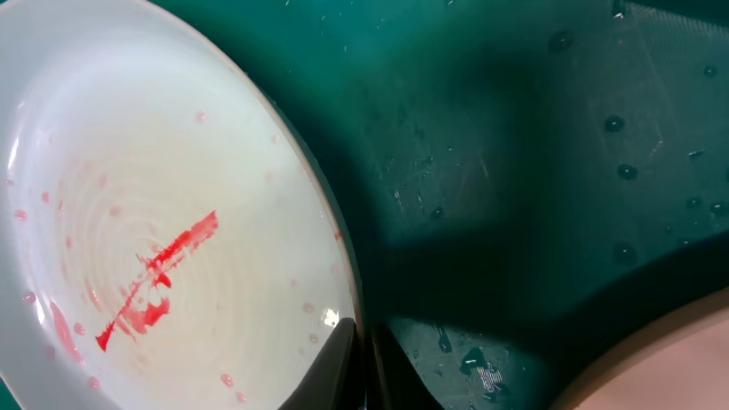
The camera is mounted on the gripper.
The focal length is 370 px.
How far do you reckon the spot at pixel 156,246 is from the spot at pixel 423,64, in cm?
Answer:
roughly 11.1 cm
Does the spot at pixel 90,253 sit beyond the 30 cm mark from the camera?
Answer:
no
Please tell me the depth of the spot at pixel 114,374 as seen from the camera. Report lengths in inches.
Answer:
roughly 6.2 in
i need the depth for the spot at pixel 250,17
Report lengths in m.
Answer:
roughly 0.107 m
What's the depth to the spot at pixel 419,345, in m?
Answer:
roughly 0.108 m
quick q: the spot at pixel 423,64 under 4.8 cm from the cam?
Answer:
no
